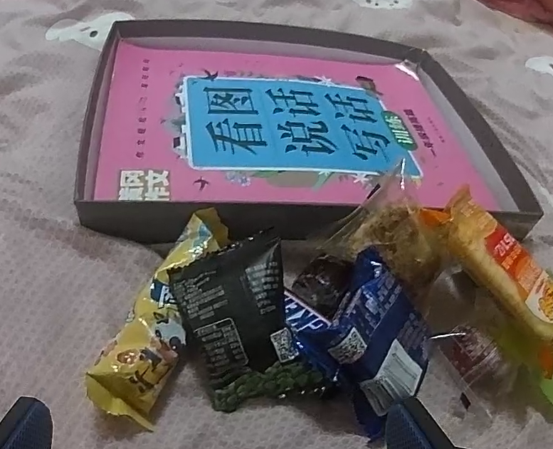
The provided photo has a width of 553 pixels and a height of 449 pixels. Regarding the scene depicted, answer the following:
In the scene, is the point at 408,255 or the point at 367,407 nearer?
the point at 367,407

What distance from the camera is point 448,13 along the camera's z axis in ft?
1.798

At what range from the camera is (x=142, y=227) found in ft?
0.704

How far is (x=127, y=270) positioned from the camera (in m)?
0.205

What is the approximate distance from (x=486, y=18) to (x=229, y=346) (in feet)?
2.357

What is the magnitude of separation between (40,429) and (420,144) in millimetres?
331

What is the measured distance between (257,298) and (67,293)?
93 mm

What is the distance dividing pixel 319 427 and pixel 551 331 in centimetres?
12.1

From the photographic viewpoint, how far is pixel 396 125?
35.4 centimetres

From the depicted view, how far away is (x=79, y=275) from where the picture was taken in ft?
0.652

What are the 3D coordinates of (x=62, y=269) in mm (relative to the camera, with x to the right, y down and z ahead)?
(-105, 20, 197)

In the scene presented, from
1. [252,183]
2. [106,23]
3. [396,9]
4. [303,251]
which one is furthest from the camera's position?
[396,9]

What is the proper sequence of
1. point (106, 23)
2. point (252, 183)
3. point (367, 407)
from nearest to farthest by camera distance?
point (367, 407) → point (252, 183) → point (106, 23)

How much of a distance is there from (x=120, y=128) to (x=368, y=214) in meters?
0.176

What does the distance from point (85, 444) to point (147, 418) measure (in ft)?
0.098

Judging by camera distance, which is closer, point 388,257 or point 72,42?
point 388,257

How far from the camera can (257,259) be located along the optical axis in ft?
0.624

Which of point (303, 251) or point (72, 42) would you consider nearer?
point (303, 251)

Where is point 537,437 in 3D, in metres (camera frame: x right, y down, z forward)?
(0.149, 0.109, 0.191)

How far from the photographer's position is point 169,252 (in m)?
0.223

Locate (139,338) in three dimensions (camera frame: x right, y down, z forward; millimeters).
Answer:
(-57, 47, 171)

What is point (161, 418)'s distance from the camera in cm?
16.9

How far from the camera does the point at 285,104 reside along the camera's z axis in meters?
0.337
